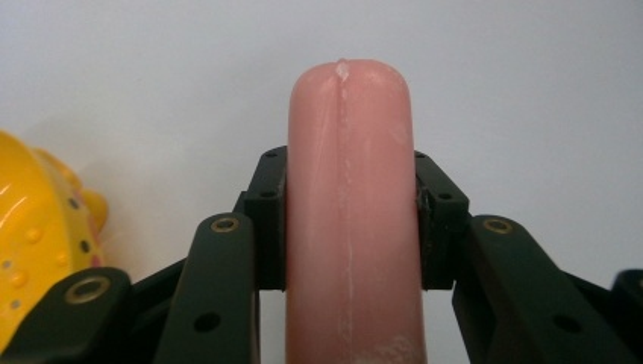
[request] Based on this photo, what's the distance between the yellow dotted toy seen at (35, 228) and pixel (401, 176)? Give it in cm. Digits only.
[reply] 18.4
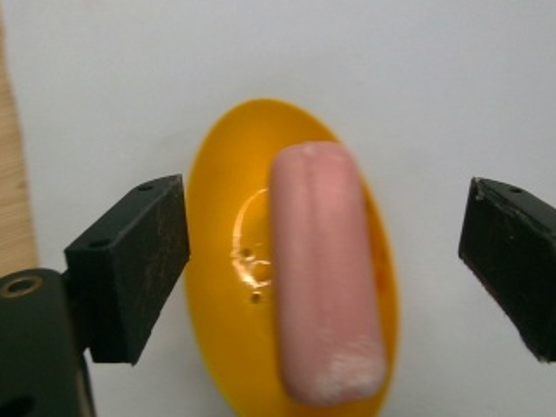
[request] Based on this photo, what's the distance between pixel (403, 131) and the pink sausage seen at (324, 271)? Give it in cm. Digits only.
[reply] 12.9
